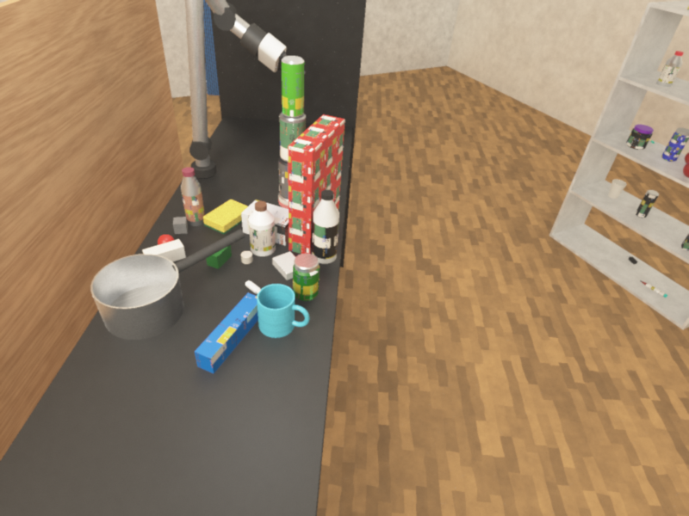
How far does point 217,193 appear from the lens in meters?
1.426

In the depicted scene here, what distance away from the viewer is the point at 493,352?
1.975 m

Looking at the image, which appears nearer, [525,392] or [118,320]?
[118,320]

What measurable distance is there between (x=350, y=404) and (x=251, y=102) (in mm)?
1223

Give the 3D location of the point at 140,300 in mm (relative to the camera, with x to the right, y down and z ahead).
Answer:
(-459, 96, 1050)

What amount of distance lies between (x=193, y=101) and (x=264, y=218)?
0.471 m

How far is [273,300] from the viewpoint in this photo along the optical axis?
1029 millimetres

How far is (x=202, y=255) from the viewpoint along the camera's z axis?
1.036 m

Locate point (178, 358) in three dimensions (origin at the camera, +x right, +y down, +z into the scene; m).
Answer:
(-0.334, 0.202, 0.939)

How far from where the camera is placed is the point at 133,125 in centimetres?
155.8

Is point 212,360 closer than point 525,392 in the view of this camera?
Yes

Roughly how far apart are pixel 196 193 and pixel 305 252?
32.8 centimetres

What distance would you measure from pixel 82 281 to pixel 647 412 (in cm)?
203.7

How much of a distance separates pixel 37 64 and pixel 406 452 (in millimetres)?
1538

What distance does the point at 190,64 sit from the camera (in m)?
1.279

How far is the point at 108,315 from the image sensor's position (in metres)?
0.926

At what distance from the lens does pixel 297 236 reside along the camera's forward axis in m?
1.191

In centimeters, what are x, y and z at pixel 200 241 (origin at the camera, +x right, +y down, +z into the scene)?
(-38.3, -4.5, 123.7)

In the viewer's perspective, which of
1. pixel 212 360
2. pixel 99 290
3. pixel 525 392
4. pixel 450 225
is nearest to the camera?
pixel 212 360

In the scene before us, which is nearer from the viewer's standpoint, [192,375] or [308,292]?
[192,375]

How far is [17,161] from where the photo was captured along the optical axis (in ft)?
3.383

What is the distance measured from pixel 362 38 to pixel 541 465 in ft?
5.311

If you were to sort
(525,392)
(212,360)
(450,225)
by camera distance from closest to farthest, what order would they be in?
(212,360), (525,392), (450,225)
